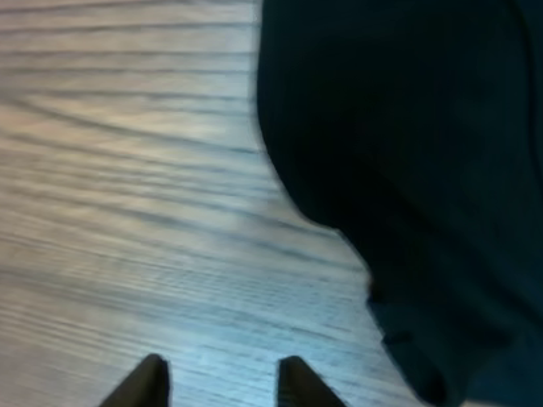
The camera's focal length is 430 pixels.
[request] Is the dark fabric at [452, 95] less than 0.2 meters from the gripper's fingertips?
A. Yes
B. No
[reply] A
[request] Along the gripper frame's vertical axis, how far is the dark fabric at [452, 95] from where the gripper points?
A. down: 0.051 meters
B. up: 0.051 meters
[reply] B
